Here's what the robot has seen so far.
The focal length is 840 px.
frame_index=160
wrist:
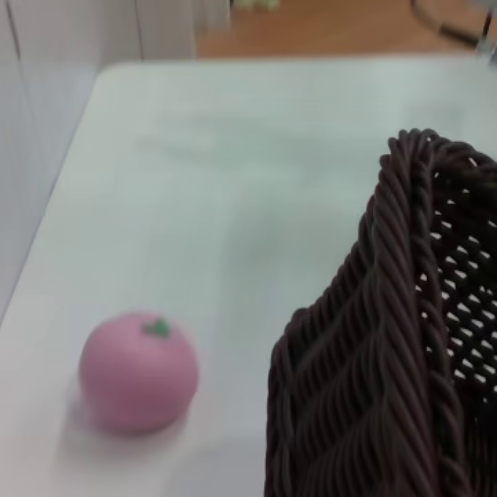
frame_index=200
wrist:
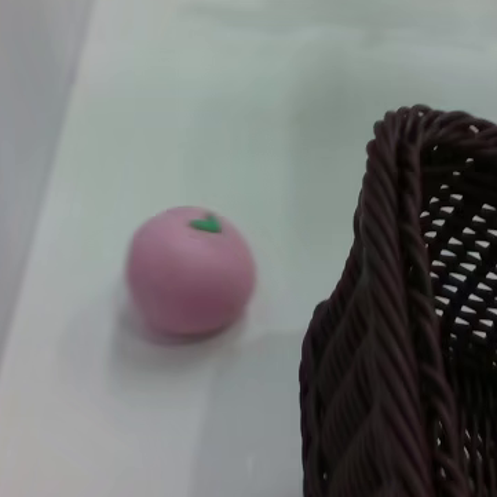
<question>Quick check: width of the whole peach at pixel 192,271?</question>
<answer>0.063 m</answer>
